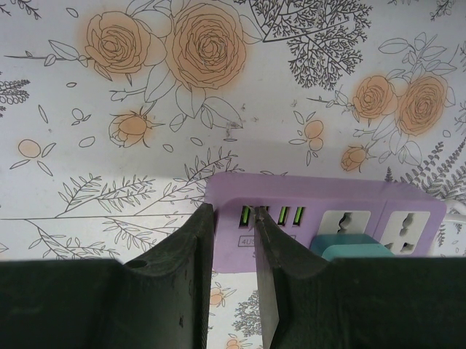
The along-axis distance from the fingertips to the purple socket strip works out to 0.5 cm.
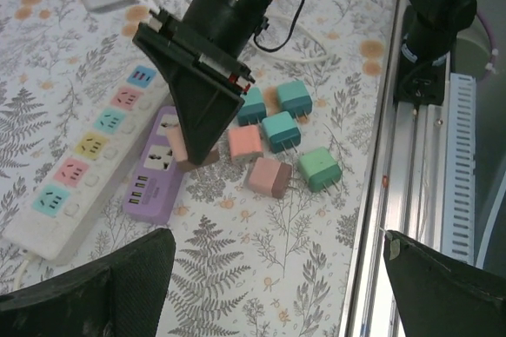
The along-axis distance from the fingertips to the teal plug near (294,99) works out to 32.0 cm.
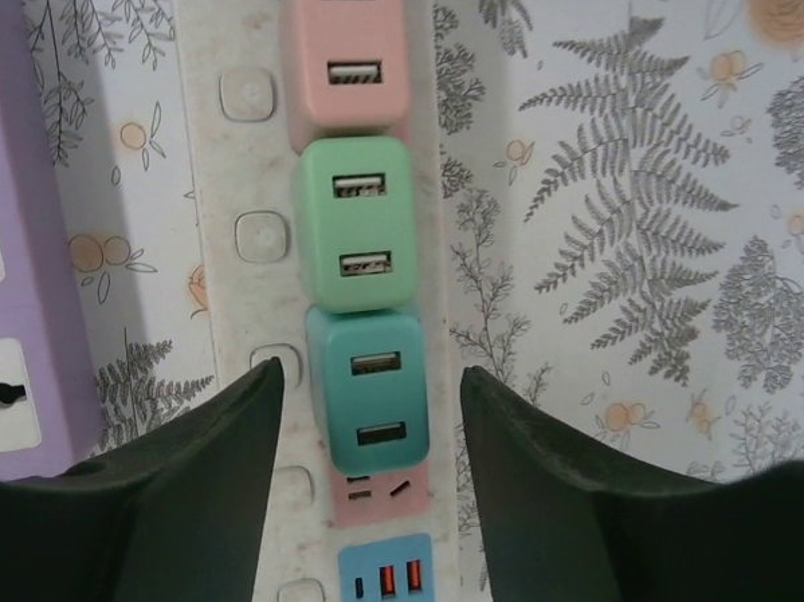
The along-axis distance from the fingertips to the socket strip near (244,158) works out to 5.2 cm.
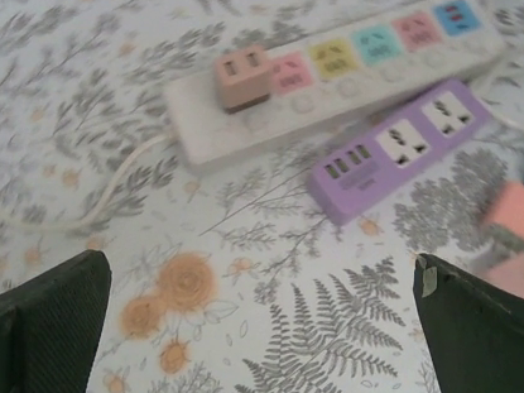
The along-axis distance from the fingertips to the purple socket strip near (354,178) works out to 18.0 cm.
